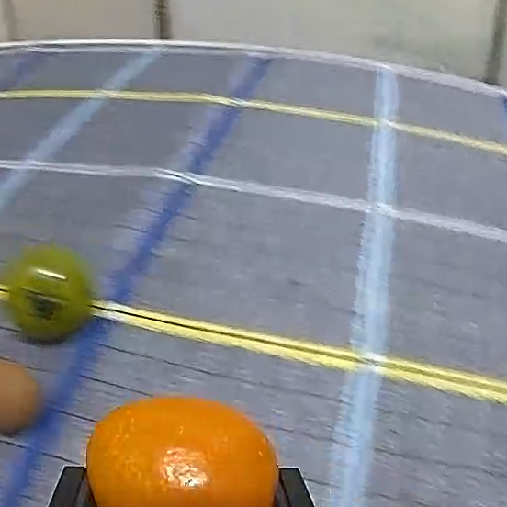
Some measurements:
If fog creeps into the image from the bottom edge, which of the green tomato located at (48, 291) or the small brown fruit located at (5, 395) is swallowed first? the small brown fruit
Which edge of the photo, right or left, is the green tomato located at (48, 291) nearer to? left
